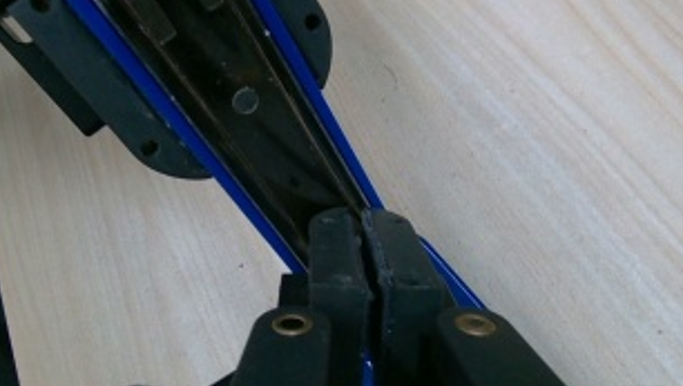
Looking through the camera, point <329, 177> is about 9.1 cm away.
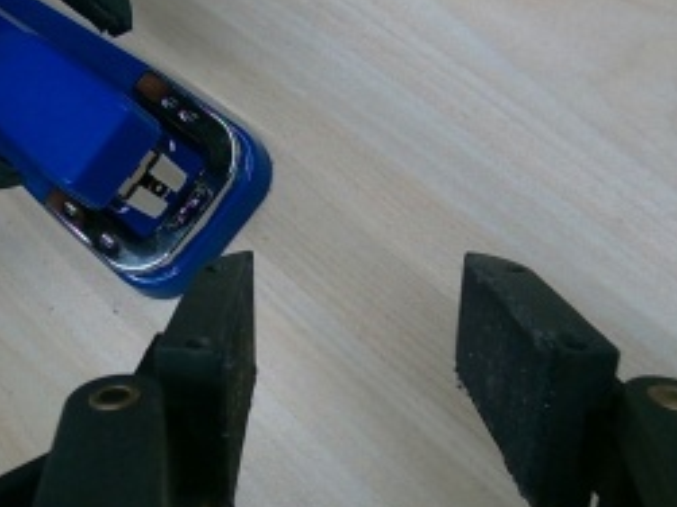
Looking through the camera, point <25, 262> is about 18.9 cm away.
